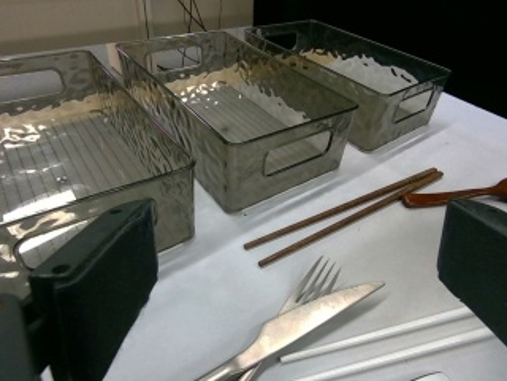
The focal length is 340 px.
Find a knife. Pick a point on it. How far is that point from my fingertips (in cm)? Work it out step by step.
Where the fingertips would meet: pixel (301, 210), depth ≈ 11.2 cm
Knife: pixel (284, 329), depth ≈ 22.5 cm
Forward = object depth - fingertip depth = 22.5 - 11.2 = 11.3 cm
Right of the fingertips ≈ -0.1 cm
Down from the fingertips ≈ 8.5 cm
Straight-line distance = √(forward² + right² + down²) = √(11.3² + (-0.1)² + 8.5²) = 14.1 cm
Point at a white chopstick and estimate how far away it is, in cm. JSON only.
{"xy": [403, 327], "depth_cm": 24.5}
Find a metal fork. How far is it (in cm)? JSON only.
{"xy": [314, 288], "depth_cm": 26.3}
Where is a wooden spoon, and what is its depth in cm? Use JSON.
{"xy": [504, 189], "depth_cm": 36.3}
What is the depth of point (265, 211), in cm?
32.1
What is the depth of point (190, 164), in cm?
24.2
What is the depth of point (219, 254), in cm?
27.9
